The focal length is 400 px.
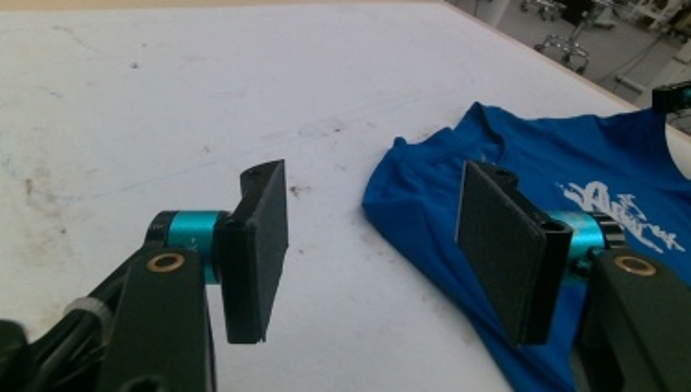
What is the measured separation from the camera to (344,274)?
7.76 inches

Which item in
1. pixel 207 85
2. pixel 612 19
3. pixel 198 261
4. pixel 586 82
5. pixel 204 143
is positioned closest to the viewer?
pixel 198 261

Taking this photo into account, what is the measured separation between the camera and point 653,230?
0.307 meters

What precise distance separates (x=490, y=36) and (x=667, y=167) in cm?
33.6

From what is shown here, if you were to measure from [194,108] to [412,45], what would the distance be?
320 millimetres

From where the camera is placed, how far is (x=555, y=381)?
0.181 meters

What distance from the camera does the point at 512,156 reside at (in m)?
0.325

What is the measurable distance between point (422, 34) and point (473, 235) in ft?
1.619

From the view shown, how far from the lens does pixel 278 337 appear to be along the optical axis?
16.4 centimetres

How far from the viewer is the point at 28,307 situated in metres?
0.142

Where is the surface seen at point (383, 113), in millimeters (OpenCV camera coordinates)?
(31, -69, 333)

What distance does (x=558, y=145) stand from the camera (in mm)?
363

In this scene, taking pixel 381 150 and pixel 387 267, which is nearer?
pixel 387 267

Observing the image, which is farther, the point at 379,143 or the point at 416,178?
the point at 379,143

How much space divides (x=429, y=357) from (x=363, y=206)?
87mm

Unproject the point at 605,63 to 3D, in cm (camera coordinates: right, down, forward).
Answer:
(192.4, -98.2, 296.9)

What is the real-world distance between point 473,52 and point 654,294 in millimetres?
532

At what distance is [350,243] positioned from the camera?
0.213 m

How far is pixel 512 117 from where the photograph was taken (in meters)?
0.358

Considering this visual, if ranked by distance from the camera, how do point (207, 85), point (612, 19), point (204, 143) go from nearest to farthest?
point (204, 143)
point (207, 85)
point (612, 19)

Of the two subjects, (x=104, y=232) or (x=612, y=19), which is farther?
(x=612, y=19)

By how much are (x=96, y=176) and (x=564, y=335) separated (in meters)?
0.246

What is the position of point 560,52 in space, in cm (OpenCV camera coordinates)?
(165.6, -110.5, 307.7)
